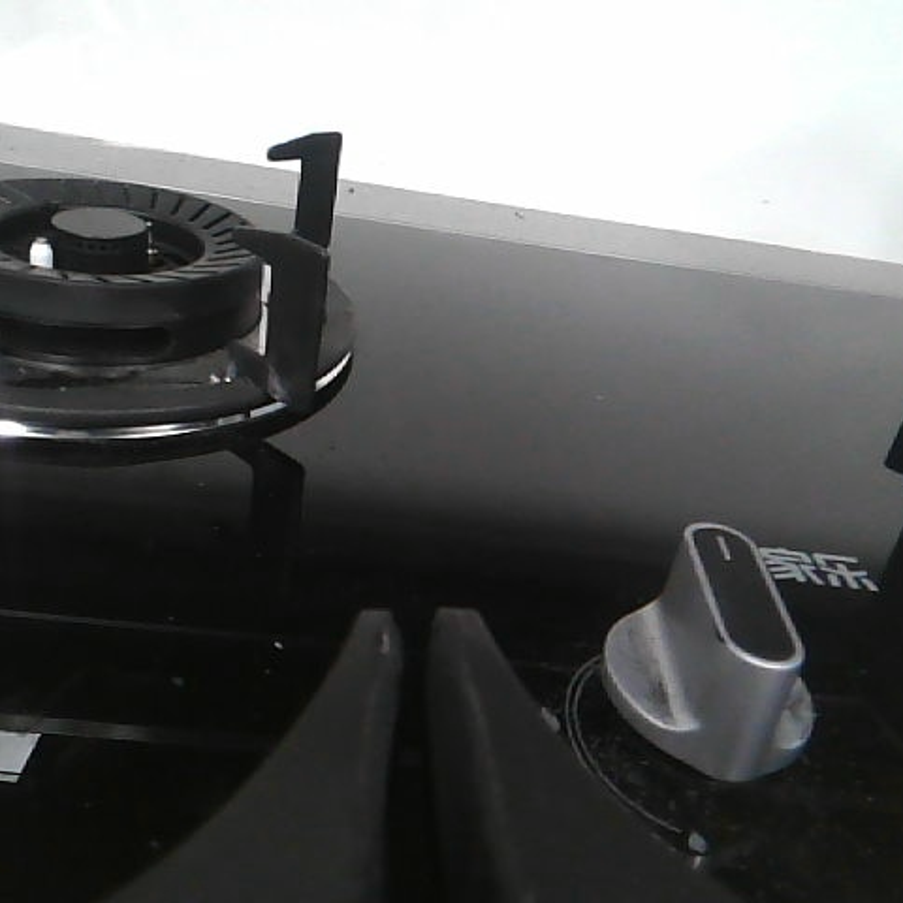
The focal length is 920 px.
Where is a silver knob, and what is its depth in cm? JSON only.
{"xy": [717, 651], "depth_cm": 16.7}
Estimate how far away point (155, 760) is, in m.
0.170
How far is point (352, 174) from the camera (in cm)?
57.5
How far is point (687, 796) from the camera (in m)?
0.180
